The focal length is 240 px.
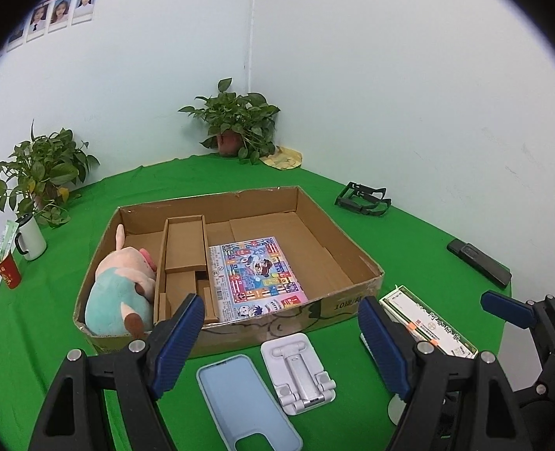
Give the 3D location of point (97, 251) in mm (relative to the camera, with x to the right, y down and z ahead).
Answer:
(-288, 39, 304)

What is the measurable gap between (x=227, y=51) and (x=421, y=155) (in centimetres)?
104.9

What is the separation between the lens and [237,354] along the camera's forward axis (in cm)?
27.2

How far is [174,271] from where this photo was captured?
34.3 centimetres

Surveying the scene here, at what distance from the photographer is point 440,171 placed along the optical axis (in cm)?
53.0

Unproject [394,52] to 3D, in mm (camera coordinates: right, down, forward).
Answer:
(335, -503, 498)

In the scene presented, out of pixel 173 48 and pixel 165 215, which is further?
pixel 173 48

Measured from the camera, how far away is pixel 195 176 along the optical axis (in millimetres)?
865

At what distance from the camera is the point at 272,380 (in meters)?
0.234

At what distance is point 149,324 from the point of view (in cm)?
23.3

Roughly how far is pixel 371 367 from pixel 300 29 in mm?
1086

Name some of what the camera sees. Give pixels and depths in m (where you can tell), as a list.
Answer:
- plush pig (119, 293): 0.219 m
- colourful flat game box (255, 277): 0.349 m
- white-green medicine box (430, 324): 0.266 m
- shallow cardboard box (341, 305): 0.301 m
- red cup (6, 273)
- light blue phone case (239, 402): 0.214 m

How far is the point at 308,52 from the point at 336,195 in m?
0.580

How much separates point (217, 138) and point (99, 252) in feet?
3.066

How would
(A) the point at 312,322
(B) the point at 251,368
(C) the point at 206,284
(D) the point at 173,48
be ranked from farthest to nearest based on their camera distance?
(D) the point at 173,48
(C) the point at 206,284
(A) the point at 312,322
(B) the point at 251,368

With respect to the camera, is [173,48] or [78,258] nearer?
[78,258]

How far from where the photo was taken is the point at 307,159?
0.964 metres

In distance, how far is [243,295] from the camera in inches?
12.55
